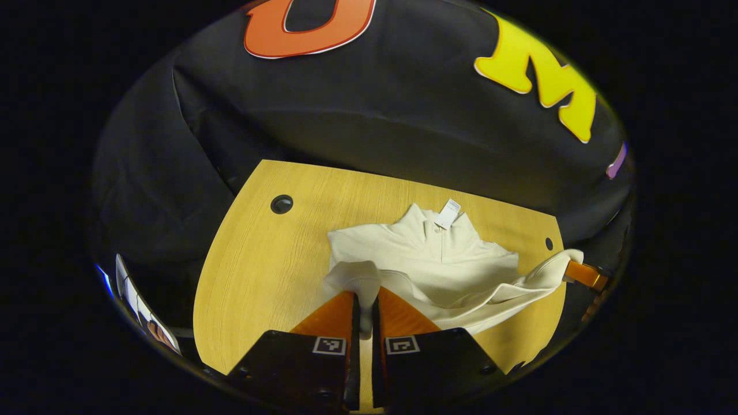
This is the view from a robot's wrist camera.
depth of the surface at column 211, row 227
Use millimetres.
561 mm

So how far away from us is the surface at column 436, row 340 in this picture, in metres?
0.055 m

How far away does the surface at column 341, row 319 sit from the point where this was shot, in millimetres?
81 mm

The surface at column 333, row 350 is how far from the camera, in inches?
2.1 in

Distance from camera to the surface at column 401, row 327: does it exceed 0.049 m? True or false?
True

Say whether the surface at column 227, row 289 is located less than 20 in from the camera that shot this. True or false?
True

